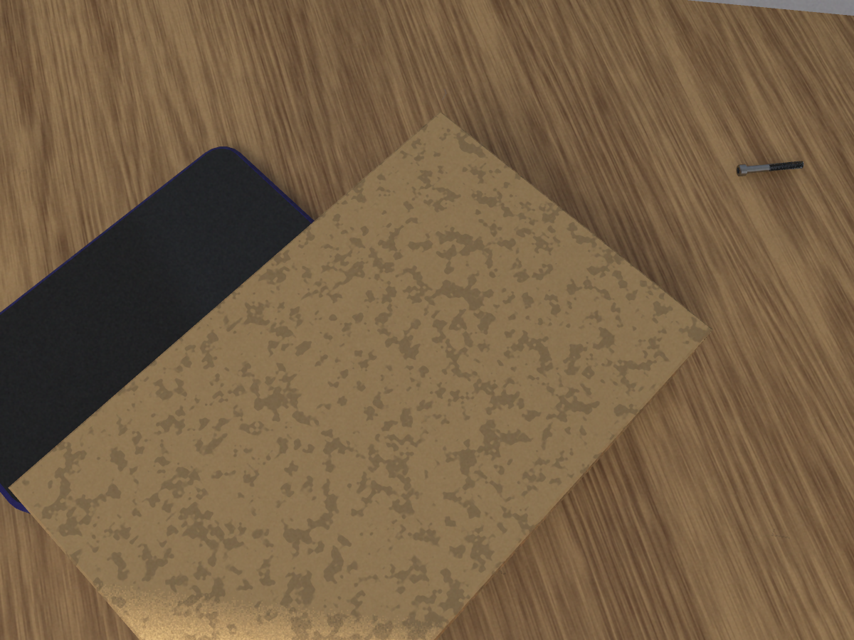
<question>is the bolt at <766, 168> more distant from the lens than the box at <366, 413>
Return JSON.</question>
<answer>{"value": true}</answer>
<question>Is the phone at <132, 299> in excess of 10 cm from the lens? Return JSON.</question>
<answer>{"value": true}</answer>
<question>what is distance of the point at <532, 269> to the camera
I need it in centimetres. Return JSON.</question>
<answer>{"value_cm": 27.8}</answer>
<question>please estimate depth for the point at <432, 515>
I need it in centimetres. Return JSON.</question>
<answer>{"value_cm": 24.9}</answer>
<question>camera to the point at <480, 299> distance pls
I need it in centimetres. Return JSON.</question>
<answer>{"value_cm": 27.4}</answer>
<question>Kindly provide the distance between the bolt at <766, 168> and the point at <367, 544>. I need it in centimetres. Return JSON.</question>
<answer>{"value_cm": 21.5}</answer>
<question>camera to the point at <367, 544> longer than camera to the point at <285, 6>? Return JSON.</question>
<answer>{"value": false}</answer>
